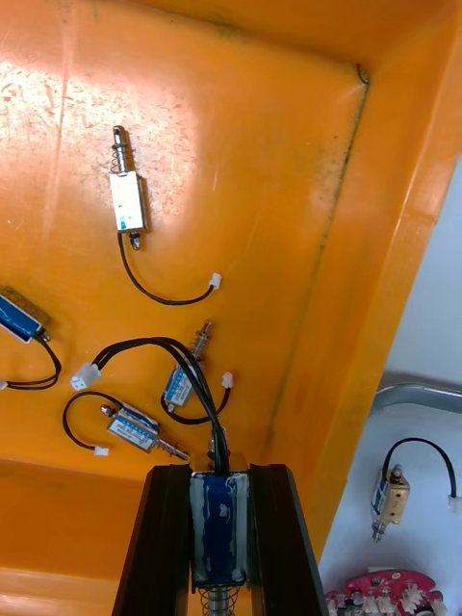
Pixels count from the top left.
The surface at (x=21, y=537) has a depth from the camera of 195 millimeters.
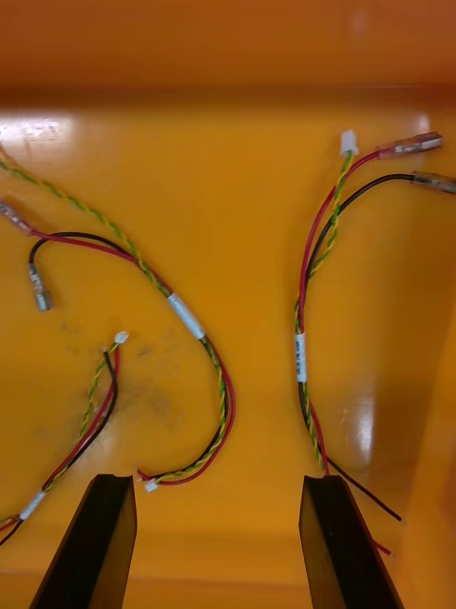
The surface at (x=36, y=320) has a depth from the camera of 171 millimeters.
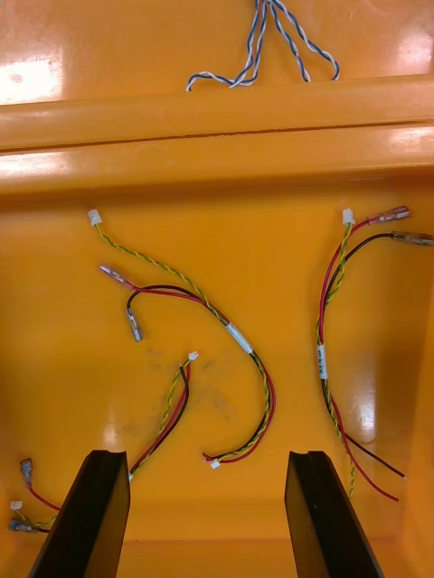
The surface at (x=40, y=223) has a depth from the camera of 206 millimeters.
